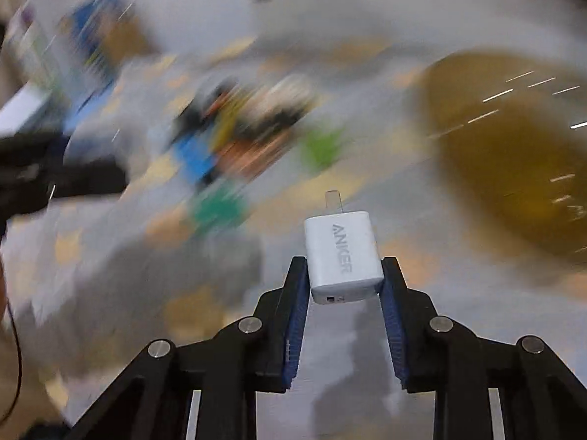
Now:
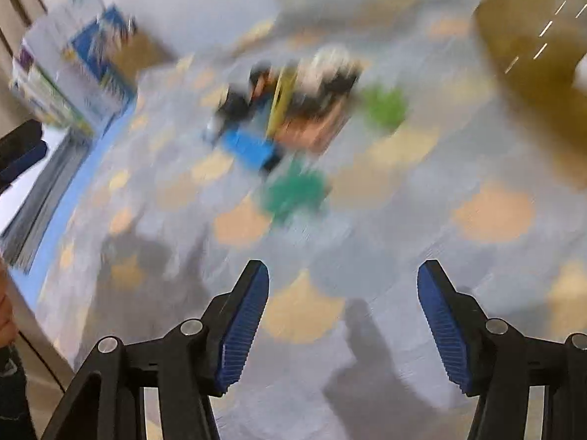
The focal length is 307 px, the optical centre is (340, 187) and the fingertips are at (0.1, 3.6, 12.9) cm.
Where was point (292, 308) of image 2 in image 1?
[193, 312]
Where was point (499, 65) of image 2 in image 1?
[440, 125]
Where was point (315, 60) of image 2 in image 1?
[273, 89]
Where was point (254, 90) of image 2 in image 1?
[208, 108]
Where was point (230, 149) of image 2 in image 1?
[178, 157]
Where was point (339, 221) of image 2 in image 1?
[251, 246]
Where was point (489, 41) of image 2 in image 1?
[435, 99]
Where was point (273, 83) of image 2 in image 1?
[226, 106]
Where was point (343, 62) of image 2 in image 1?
[296, 97]
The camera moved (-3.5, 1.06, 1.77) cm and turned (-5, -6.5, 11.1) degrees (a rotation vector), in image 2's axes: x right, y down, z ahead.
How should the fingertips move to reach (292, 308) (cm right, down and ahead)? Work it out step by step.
Same point in image 1: (193, 312)
Lens distortion: too large to triangulate
Depth by eye ≈ 19.1 cm
Right of the camera ≈ -3.2 cm
Down from the camera ≈ 8.0 cm
From the fingertips = (right, down, depth) − fingertips = (-3.2, 8.0, 19.1) − (0.1, 3.6, 12.9) = (-3.3, 4.4, 6.2) cm
Between the fingers? no
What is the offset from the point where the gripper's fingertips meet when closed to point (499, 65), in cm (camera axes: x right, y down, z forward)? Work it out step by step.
Same point in image 1: (440, 125)
Lens distortion: too large to triangulate
Depth by eye ≈ 17.7 cm
Right of the camera ≈ 10.8 cm
Down from the camera ≈ -8.3 cm
From the fingertips = (right, down, depth) − fingertips = (10.8, -8.3, 17.7) − (0.1, 3.6, 12.9) = (10.7, -11.9, 4.8) cm
Between the fingers? no
